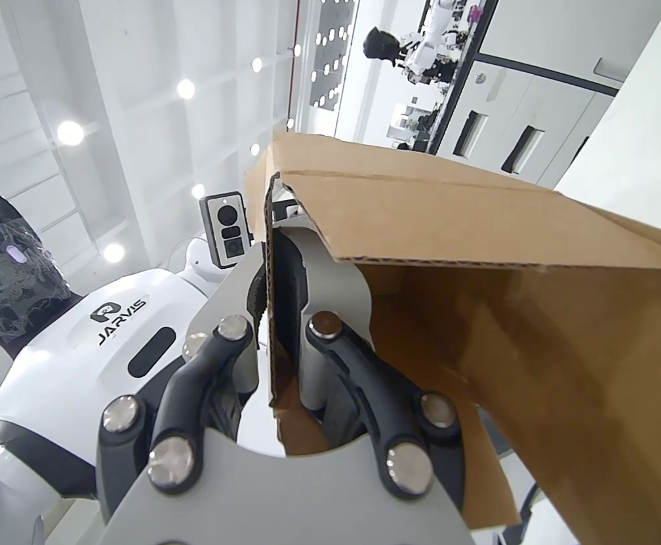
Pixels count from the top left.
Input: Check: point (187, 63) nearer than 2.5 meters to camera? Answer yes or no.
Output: No.
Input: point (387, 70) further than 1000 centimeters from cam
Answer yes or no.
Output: No.
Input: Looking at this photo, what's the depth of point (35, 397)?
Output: 0.289 meters.
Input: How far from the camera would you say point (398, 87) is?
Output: 6.434 meters.
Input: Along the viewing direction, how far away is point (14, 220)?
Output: 0.381 meters.
